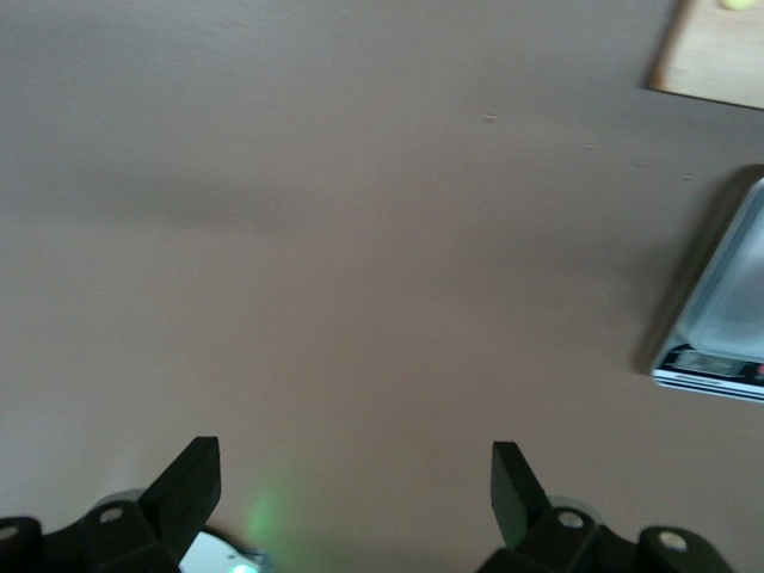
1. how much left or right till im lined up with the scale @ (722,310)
Right 27.7 cm
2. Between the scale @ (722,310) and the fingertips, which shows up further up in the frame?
The scale @ (722,310)
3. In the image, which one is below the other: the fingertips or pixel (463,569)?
Pixel (463,569)
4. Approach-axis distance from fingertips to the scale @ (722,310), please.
Approx. 20.3 cm
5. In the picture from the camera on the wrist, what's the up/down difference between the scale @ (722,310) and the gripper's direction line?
Up 2.9 cm
